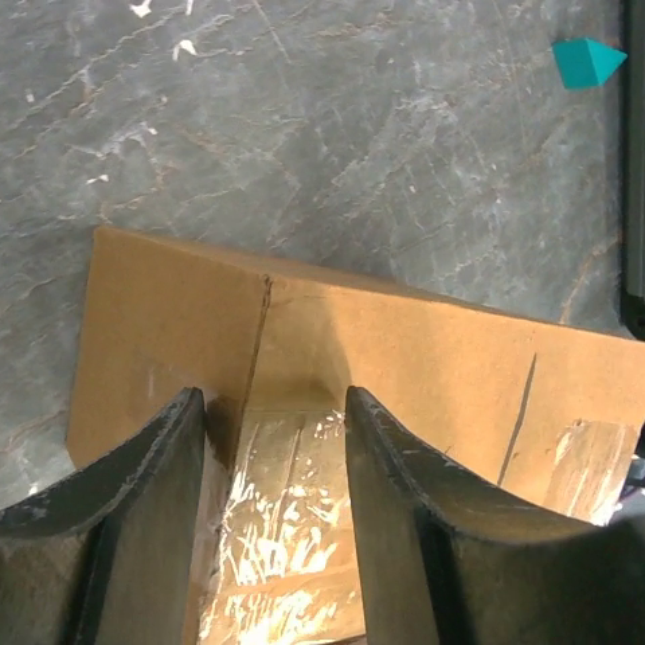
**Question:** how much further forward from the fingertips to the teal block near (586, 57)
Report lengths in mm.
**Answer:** 294 mm

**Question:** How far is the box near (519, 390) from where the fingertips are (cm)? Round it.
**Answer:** 9 cm

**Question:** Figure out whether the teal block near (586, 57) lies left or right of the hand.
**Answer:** right

